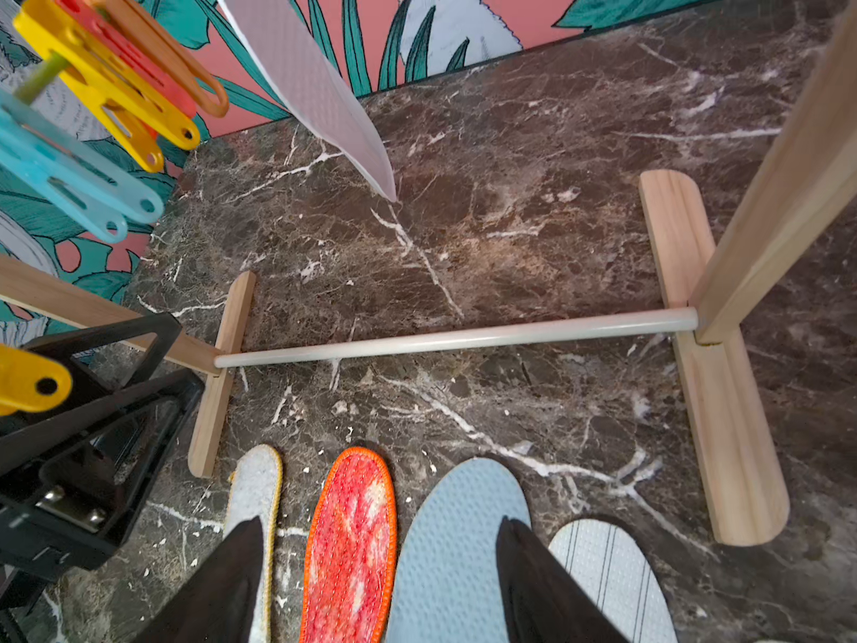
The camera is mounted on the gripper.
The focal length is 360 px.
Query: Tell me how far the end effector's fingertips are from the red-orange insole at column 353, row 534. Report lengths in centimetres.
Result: 20.4 centimetres
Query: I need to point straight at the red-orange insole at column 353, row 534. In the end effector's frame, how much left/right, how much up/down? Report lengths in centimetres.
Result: left by 1.8 centimetres, then down by 16.5 centimetres
